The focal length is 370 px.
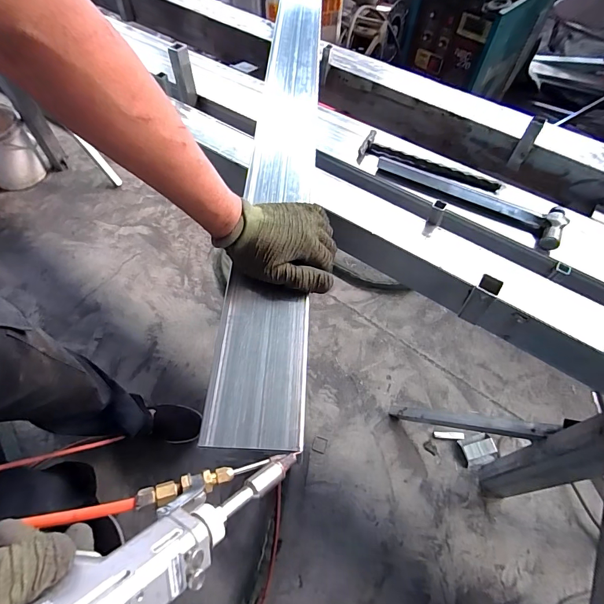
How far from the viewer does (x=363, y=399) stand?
1.198 m

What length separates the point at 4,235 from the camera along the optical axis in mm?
1517

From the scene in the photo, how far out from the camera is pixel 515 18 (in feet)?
4.624

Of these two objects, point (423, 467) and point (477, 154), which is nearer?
point (477, 154)

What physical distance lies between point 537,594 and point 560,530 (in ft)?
0.582

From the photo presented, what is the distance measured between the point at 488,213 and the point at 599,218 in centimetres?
21.0

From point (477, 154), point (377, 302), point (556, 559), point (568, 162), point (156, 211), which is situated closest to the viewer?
point (568, 162)

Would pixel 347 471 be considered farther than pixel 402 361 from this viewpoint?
No

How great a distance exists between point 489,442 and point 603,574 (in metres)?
0.663

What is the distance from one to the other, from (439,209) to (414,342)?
0.787m

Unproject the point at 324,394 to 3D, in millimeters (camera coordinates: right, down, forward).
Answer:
(74, 303, 1210)

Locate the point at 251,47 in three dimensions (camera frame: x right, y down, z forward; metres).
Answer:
(-0.131, -0.661, 0.964)

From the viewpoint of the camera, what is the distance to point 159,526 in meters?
0.243

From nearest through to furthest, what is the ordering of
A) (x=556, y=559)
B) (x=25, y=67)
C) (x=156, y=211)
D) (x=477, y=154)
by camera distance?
(x=25, y=67)
(x=477, y=154)
(x=556, y=559)
(x=156, y=211)

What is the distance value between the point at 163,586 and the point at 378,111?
0.944 metres

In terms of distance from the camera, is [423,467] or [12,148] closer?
[423,467]

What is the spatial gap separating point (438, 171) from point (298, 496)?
0.911 m

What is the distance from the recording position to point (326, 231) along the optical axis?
0.479 meters

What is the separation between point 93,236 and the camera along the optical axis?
152.1 centimetres

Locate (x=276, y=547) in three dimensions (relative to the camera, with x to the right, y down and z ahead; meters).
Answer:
(-0.068, 0.645, 0.975)

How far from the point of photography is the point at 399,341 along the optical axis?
1.304 m

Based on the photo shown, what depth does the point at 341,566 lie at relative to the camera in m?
0.969

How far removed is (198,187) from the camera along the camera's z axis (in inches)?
14.44
